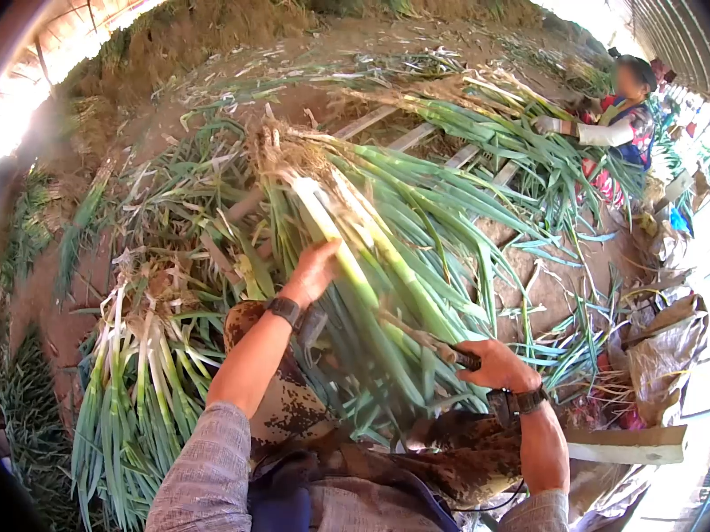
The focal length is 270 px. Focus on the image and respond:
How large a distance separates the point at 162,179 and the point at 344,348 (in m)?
1.327

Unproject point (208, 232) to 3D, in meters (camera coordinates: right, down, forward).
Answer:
(-0.421, -0.096, 0.698)

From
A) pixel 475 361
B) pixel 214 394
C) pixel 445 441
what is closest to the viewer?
pixel 214 394

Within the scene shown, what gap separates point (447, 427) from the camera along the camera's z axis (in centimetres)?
58.2

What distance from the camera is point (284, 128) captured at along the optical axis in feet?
2.653

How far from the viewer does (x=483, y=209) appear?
72.1 cm

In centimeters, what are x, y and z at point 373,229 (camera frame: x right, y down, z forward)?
(4.0, -7.8, 58.1)

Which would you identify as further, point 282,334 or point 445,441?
point 445,441

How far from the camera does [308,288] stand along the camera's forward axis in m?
0.478

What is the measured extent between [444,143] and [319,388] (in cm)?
129.2

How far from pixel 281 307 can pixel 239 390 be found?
0.155 m

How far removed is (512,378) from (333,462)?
1.082ft

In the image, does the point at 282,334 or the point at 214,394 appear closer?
the point at 214,394

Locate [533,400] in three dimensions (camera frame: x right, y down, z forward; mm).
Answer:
(266, 204, 309)

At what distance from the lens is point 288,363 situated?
477 millimetres

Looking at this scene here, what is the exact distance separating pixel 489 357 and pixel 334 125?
4.410 ft

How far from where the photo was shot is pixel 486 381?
0.367m

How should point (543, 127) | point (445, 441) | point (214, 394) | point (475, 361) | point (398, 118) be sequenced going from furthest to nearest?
point (398, 118) > point (543, 127) > point (445, 441) > point (475, 361) > point (214, 394)

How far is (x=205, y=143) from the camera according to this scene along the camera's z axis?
1.245m

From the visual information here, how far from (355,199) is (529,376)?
491 millimetres

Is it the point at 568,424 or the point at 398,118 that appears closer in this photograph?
the point at 568,424

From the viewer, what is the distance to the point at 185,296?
2.649ft

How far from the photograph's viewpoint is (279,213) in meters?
0.676
